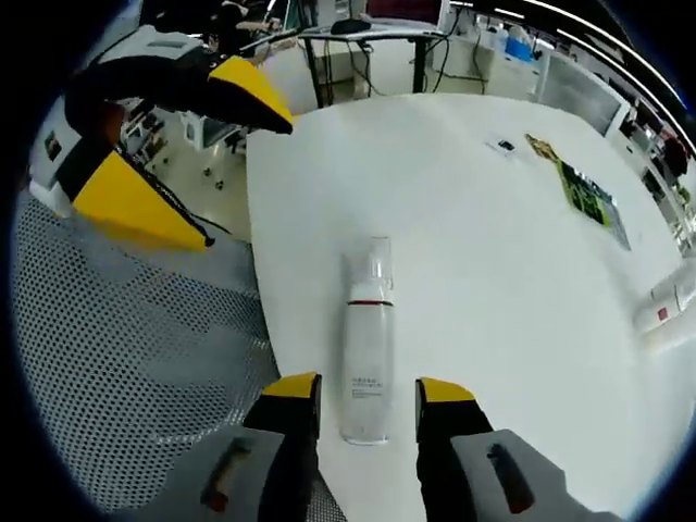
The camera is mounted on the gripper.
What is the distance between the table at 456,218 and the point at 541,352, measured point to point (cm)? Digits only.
13.7
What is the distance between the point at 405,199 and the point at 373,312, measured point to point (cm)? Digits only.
12.2
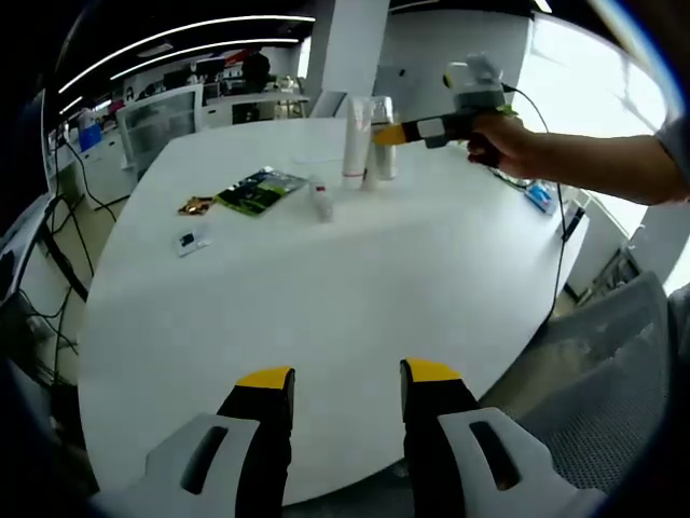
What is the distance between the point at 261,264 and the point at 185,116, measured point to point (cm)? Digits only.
102.7
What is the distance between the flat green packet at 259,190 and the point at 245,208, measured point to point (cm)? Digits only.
6.2
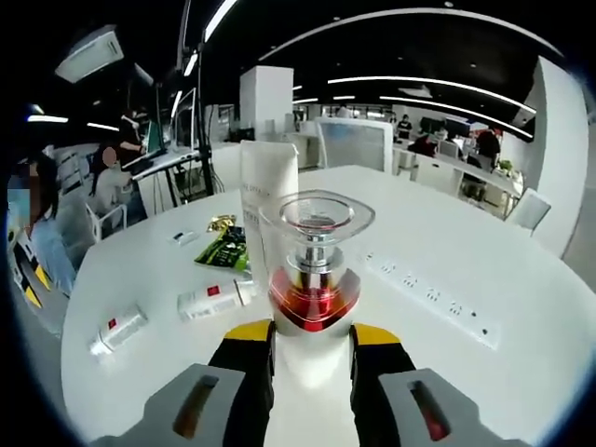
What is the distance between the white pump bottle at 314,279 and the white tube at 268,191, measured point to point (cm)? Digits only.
4.7
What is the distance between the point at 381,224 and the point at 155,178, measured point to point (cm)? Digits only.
182.2
